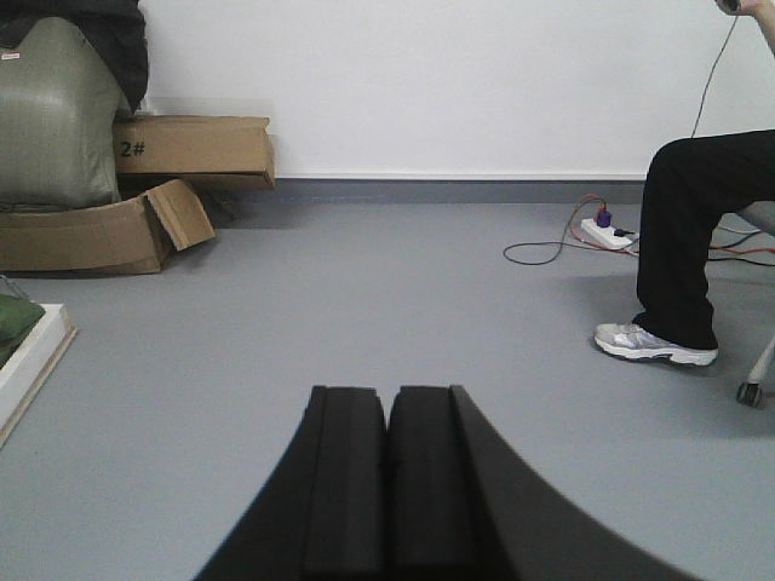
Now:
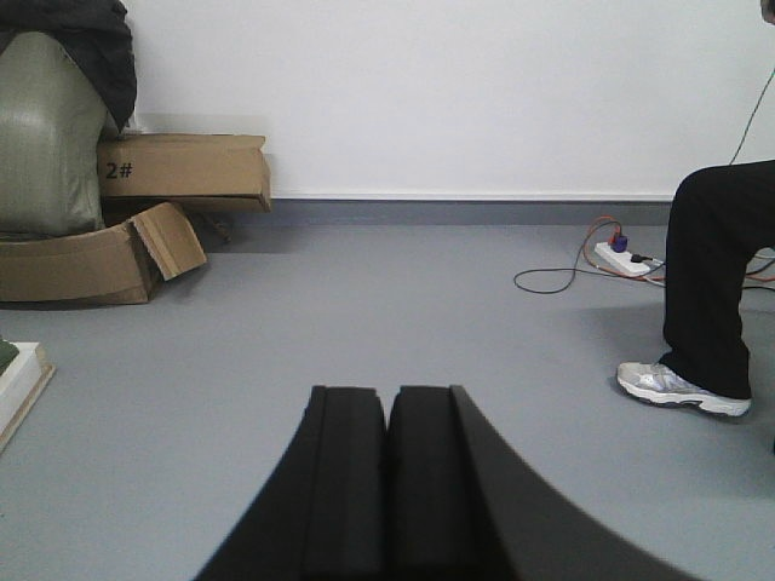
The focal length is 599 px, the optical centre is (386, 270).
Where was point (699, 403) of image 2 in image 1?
[669, 356]
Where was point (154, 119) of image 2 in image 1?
[165, 101]
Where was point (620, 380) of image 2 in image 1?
[597, 340]
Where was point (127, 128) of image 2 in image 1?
[139, 110]
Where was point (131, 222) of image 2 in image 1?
[145, 195]
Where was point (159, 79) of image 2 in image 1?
[169, 63]
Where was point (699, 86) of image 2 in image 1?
[679, 70]
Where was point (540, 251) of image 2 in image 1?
[529, 227]
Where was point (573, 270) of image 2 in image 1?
[560, 244]
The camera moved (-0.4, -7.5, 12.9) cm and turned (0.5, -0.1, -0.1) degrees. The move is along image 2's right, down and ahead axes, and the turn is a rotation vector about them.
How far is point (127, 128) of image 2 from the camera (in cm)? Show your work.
In image 1: (139, 110)
Lens distortion: small
Corrected for the turn = (139, 110) rotated by (-0.5, 0.1, 0.1) degrees = (141, 115)
Disparity in x = 141 − 127 = 14 px
Pixels from centre = 141 − 386 = -245 px
Depth = (focal length × move right − pixels from centre × move ahead) ÷ disparity = (599 × (-0.4) − (-245) × 12.9) ÷ 14 = (-239.6 − (-3160.5)) ÷ 14 = 2920.9 ÷ 14 = 208.6 cm
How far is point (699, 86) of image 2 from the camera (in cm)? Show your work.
In image 1: (679, 70)
Lens distortion: small
Corrected for the turn = (679, 70) rotated by (-0.5, 0.1, 0.1) degrees = (680, 76)
Disparity in x = 680 − 699 = -19 px
Pixels from centre = 680 − 386 = 294 px
Depth = (focal length × move right − pixels from centre × move ahead) ÷ disparity = (599 × (-0.4) − 294 × 12.9) ÷ (-19) = (-239.6 − 3792.6) ÷ (-19) = -4032.2 ÷ (-19) = 212.2 cm
